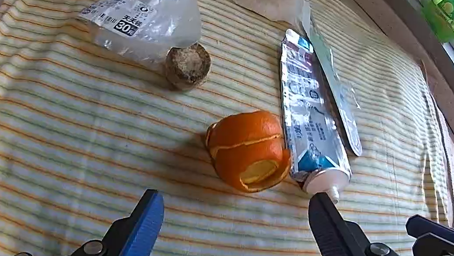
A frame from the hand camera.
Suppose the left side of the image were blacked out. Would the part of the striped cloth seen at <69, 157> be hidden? Yes
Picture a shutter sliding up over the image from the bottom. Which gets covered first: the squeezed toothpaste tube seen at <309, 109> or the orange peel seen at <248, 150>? The orange peel
